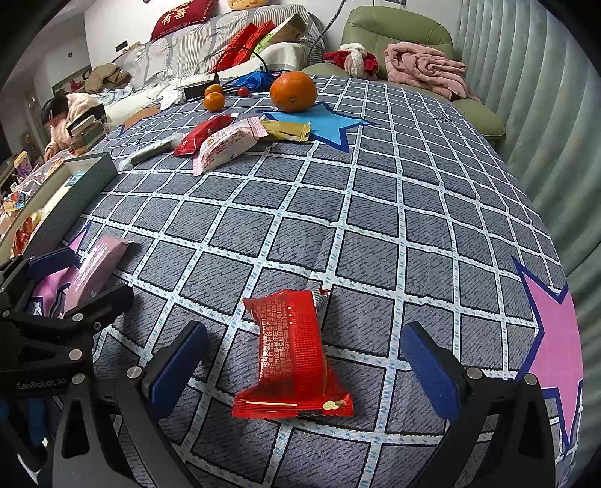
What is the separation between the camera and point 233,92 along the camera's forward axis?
353 mm

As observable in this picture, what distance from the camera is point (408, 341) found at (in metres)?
0.094

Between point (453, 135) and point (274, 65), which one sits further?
point (274, 65)

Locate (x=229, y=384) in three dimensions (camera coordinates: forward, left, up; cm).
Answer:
(9.5, 3.5, -6.1)

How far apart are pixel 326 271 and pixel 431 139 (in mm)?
256

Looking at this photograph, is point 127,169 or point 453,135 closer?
point 127,169

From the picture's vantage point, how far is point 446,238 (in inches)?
5.74

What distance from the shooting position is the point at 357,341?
10.8cm

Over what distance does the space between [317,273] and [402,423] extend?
9.4 centimetres

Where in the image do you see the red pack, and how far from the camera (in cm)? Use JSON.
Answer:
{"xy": [295, 356], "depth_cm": 8.0}

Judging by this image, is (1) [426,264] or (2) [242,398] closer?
(2) [242,398]

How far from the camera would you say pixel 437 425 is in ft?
0.256

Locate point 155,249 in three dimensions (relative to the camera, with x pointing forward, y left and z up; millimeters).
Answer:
(141, 105, 5)

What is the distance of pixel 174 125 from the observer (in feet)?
0.923

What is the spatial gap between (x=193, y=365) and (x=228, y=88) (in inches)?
19.59

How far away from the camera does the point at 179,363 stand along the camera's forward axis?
7.4 centimetres

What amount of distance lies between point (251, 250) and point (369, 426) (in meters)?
0.118

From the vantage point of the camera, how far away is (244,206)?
0.160 metres
